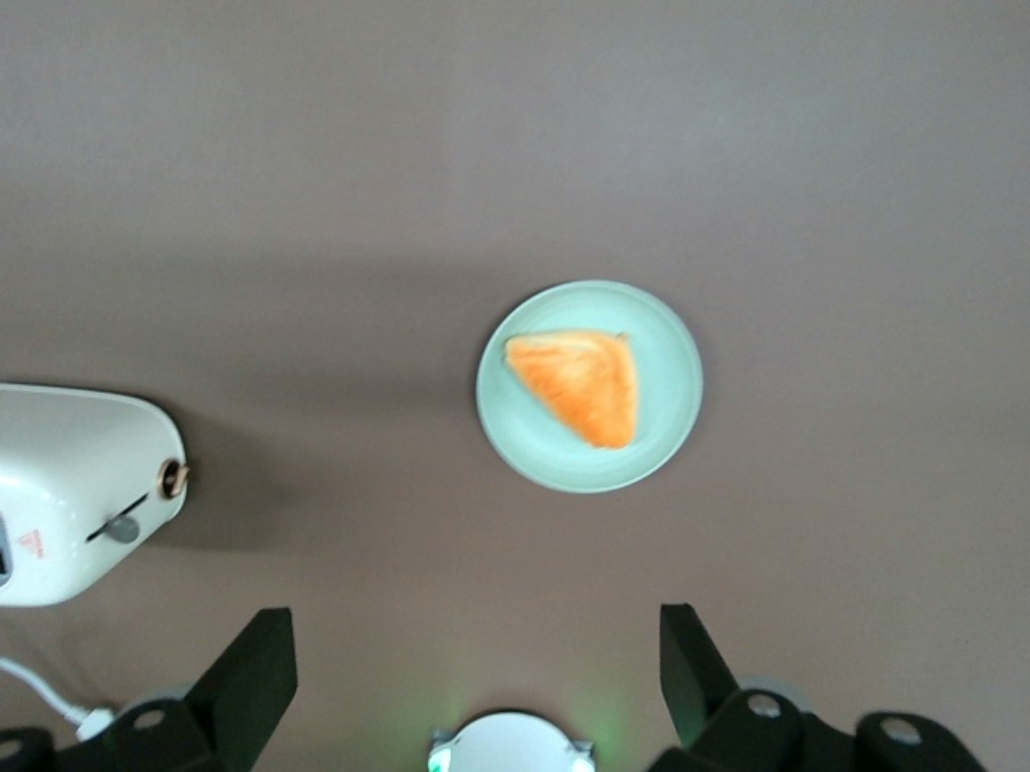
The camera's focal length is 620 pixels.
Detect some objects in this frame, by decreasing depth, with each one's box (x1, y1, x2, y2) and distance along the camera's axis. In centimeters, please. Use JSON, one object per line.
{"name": "light green plate", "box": [476, 280, 703, 494], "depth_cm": 59.0}
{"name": "toasted bread slice", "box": [505, 330, 639, 449], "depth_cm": 54.9}
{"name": "white toaster", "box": [0, 384, 188, 606], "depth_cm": 47.9}

